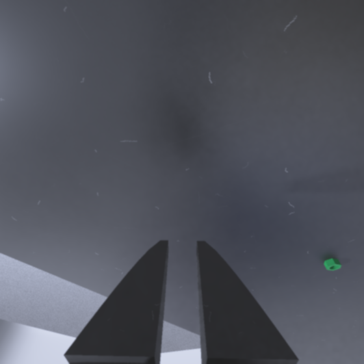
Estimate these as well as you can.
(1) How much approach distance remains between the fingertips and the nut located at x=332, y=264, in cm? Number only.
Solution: 5.7
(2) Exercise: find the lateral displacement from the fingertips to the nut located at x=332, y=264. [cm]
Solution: right by 15.8
